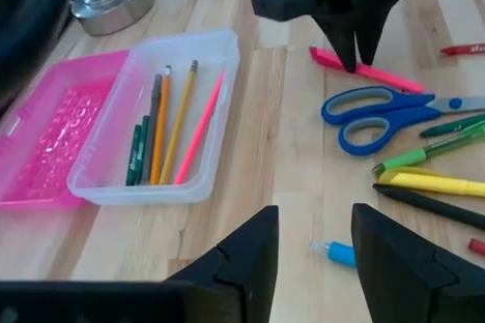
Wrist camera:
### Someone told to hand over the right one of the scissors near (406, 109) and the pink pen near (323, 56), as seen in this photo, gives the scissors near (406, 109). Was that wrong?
No.

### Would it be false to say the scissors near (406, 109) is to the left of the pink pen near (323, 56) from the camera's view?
Yes.

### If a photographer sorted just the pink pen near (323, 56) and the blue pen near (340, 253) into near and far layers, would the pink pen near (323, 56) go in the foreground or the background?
The background.

